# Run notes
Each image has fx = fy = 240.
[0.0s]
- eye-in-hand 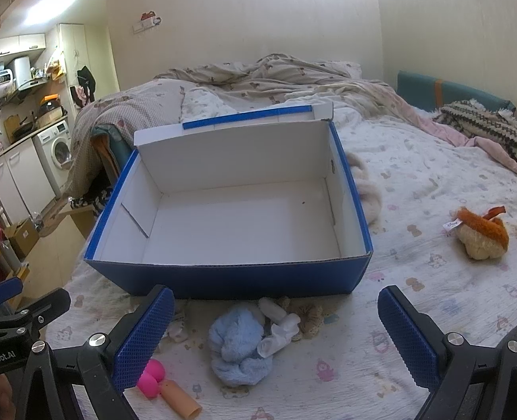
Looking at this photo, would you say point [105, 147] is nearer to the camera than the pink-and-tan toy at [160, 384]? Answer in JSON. {"value": false}
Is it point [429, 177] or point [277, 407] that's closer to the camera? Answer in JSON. {"value": "point [277, 407]"}
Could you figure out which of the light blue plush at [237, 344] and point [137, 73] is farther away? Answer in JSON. {"value": "point [137, 73]"}
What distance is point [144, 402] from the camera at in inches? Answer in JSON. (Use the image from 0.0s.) {"value_in": 7.3}
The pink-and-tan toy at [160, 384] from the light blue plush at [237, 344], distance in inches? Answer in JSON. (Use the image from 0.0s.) {"value_in": 4.4}
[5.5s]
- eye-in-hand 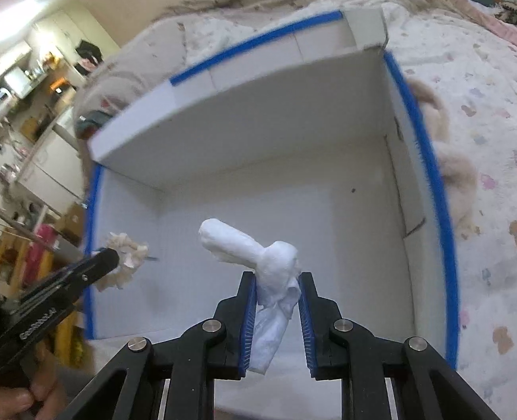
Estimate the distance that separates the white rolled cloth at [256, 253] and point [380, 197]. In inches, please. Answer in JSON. {"value_in": 6.0}
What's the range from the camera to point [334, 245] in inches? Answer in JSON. {"value_in": 8.5}
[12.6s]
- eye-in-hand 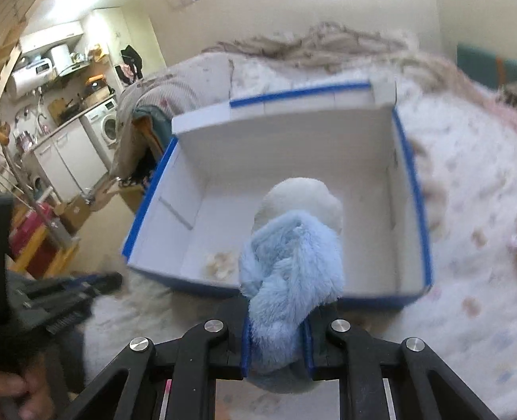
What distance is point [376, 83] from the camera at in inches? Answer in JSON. {"value_in": 16.4}
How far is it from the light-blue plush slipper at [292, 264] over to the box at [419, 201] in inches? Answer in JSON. {"value_in": 6.4}
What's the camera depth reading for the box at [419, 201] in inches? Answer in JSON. {"value_in": 7.3}
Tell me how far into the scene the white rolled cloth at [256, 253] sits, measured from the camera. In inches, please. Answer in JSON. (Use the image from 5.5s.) {"value_in": 4.3}
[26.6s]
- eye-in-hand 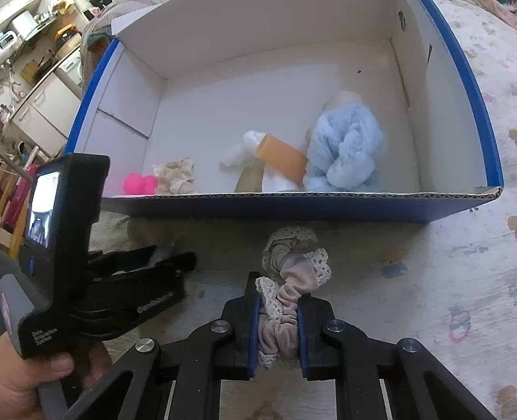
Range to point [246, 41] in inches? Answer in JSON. {"value_in": 9.9}
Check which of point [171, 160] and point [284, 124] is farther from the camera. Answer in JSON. {"value": "point [171, 160]"}
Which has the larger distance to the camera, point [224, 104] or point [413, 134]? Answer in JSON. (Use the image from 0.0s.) {"value": "point [224, 104]"}
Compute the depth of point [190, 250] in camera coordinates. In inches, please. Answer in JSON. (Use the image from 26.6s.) {"value_in": 8.8}
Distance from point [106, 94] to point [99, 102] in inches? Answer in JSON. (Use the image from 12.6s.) {"value_in": 6.6}
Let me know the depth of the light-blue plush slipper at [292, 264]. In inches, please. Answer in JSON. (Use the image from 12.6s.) {"value_in": 3.7}
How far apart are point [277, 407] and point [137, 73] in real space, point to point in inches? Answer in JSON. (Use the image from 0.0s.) {"value_in": 81.5}
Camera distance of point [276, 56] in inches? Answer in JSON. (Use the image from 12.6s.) {"value_in": 53.2}
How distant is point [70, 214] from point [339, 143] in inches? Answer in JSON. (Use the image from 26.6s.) {"value_in": 6.9}
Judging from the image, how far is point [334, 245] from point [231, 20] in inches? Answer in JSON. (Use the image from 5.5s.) {"value_in": 42.8}
